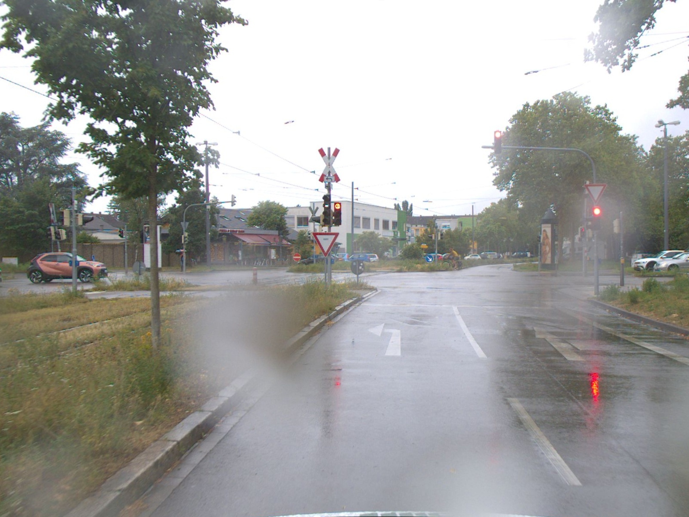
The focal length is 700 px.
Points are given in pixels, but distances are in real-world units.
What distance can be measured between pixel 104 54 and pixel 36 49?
26.1 inches

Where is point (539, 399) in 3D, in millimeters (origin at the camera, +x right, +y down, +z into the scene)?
(2111, 1455, 7431)

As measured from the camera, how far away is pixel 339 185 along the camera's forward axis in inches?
1031

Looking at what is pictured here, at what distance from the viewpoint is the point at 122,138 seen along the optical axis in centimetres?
835

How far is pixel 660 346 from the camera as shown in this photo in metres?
12.1

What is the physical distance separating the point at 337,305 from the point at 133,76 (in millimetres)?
11696

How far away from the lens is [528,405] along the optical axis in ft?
23.8

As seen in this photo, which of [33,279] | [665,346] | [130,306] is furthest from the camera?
[33,279]

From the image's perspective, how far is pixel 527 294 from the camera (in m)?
26.1

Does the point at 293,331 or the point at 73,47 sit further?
the point at 293,331

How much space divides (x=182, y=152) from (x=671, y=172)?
179 feet

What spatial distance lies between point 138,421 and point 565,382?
525 centimetres

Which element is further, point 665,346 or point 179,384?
point 665,346

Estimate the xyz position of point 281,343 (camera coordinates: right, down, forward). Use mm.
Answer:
(-982, 1276, 11011)

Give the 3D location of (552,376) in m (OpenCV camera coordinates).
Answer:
(2.69, 1.46, 8.89)

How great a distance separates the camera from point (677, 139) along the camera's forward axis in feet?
183

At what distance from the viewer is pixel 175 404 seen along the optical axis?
258 inches

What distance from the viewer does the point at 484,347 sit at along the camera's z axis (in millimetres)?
11556

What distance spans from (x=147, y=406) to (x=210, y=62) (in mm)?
4038

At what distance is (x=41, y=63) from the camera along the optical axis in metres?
7.34

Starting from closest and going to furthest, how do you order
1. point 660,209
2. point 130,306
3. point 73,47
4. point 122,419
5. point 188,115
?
point 122,419
point 73,47
point 188,115
point 130,306
point 660,209

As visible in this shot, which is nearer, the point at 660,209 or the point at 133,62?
the point at 133,62

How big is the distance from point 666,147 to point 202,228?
140 feet
